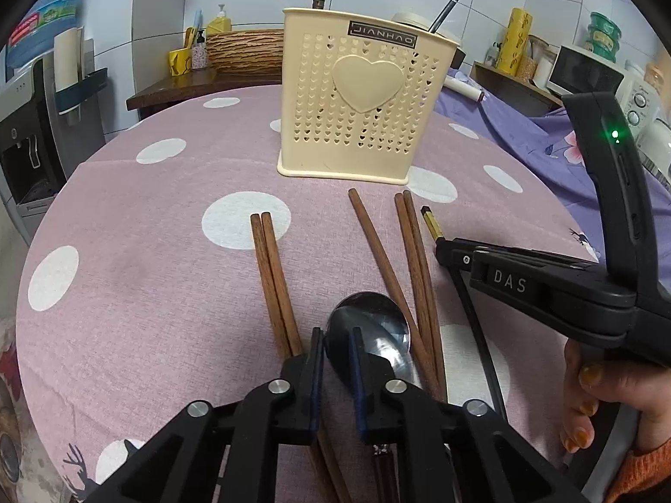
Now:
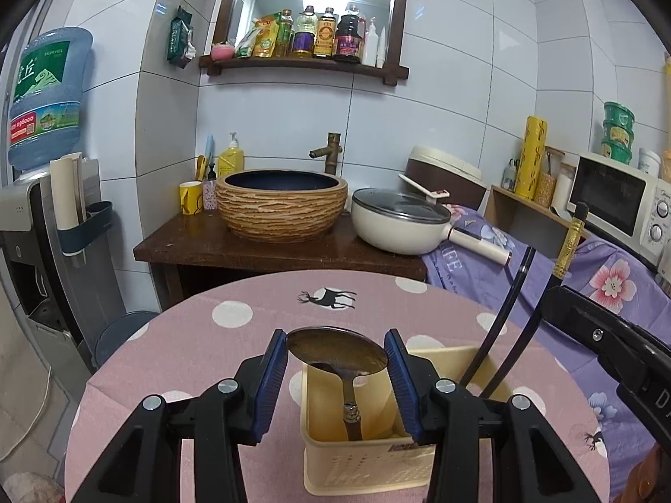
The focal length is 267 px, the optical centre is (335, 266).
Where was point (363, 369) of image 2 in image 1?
moved
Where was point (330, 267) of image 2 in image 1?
hidden
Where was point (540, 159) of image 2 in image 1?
[523, 44]
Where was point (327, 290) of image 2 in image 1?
hidden
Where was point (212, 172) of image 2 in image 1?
[201, 37]
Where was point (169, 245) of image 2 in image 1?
[161, 89]
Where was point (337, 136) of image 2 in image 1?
[322, 1]
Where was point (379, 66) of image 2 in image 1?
out of view
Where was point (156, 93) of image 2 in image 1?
out of view
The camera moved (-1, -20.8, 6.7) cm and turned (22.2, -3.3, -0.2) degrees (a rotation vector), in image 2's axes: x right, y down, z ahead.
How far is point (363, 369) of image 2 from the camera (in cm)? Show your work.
Same point in image 1: it moved, so can't triangulate
Estimated depth ≈ 11.8 cm
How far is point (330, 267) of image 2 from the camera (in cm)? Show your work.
Same point in image 1: hidden, so can't triangulate
Estimated depth ≈ 62.5 cm
